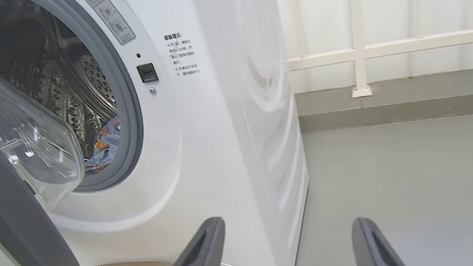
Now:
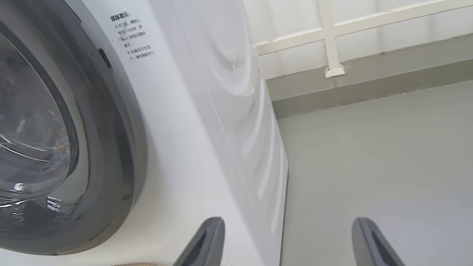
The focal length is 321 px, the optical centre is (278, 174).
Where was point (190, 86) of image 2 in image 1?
[228, 102]
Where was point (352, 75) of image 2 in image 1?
[379, 97]
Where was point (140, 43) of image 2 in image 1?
[187, 62]
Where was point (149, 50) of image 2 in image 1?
[196, 69]
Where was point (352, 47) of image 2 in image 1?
[381, 69]
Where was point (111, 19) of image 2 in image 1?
[165, 38]
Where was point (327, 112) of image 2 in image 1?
[350, 131]
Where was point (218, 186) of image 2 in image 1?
[243, 197]
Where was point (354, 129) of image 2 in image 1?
[376, 151]
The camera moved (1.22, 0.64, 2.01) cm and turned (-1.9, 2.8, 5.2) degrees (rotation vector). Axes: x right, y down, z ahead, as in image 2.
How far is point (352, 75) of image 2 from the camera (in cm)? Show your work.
Same point in image 1: (379, 97)
Lens distortion: small
With the camera's turn undone = (379, 97) rotated by (1.9, -2.8, -5.2) degrees = (355, 79)
Shift in y = 79 - 75 = 4 px, too small to triangulate
Estimated depth ≈ 117.1 cm
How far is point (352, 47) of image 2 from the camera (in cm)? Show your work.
Same point in image 1: (381, 69)
Lens distortion: small
With the camera's turn undone = (381, 69) rotated by (1.9, -2.8, -5.2) degrees = (355, 50)
Shift in x = 355 - 352 = 3 px, too small to triangulate
Estimated depth ≈ 123.5 cm
